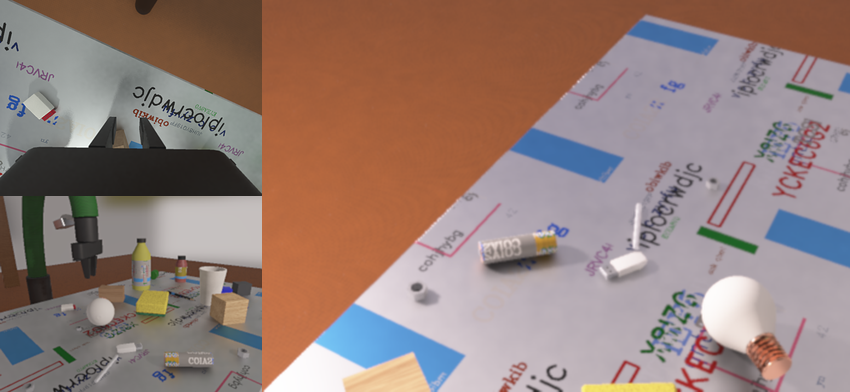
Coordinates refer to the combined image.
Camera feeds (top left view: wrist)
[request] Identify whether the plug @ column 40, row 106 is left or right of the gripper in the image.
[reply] left
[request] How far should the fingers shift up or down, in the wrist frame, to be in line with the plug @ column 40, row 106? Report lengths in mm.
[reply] up by 2
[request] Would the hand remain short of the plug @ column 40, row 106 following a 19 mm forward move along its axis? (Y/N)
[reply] Y
